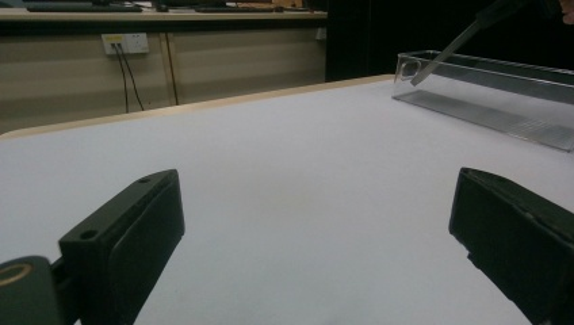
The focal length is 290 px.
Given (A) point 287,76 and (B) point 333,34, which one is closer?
(B) point 333,34

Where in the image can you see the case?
(489, 96)

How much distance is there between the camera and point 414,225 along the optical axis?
0.23 metres

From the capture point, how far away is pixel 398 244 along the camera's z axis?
207 millimetres

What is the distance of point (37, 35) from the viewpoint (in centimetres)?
109.7

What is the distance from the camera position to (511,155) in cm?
33.4

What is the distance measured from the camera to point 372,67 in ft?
5.08

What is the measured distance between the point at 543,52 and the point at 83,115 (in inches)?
69.55

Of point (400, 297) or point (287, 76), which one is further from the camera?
point (287, 76)

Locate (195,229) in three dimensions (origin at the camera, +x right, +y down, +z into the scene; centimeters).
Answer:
(-6.8, 4.9, 21.6)

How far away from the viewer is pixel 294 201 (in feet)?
0.81

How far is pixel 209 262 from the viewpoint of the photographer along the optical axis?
0.19 meters

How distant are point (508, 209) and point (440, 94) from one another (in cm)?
42.5

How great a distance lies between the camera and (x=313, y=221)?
0.745ft

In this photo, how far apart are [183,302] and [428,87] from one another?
0.45 m

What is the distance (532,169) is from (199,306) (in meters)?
0.34

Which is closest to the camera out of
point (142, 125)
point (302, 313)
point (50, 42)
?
point (302, 313)

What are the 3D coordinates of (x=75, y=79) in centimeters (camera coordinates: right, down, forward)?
(-89.0, -35.0, 122.1)
